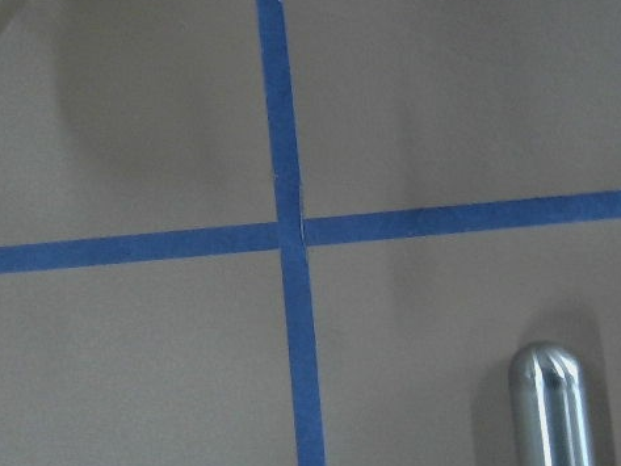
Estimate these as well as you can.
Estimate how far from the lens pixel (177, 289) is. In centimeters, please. 22.4 centimetres
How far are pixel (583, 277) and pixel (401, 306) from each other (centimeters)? 6.5 centimetres
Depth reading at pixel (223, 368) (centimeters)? 22.3 centimetres
